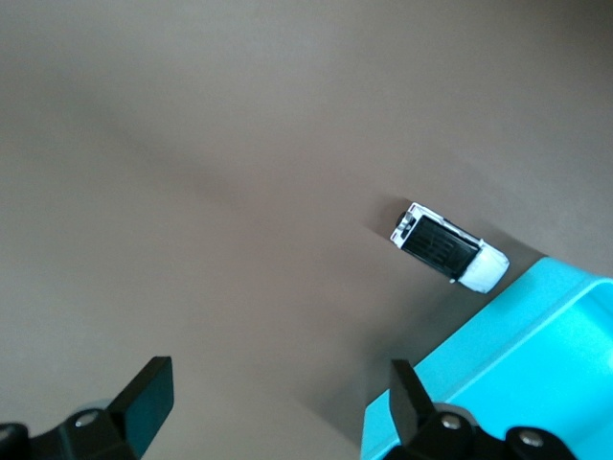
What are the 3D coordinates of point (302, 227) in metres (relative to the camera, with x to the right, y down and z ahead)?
(-0.008, -0.004, 0.415)

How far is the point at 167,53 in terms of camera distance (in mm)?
393

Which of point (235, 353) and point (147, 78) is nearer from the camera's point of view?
point (147, 78)

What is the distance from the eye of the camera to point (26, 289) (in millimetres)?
483

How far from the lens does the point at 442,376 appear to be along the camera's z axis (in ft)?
1.144

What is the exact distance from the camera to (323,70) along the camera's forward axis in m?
0.376

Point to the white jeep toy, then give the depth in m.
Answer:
(448, 247), 0.364 m

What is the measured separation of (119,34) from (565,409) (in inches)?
25.39

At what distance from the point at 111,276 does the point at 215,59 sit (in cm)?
28.9

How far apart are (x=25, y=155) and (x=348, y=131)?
0.386m

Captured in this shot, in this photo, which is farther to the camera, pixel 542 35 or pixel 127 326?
pixel 127 326

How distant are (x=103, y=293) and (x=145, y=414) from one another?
40.1 centimetres

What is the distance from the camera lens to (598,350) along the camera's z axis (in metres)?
0.394

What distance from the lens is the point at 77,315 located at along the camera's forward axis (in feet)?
1.578

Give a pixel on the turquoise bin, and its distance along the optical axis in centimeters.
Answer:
[536,346], 40.5 centimeters

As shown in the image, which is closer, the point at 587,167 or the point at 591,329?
the point at 587,167

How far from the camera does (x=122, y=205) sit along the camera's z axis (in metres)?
0.438

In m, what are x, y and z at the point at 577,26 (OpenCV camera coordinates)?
(0.247, -0.189, 0.340)

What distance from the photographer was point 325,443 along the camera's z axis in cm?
47.1
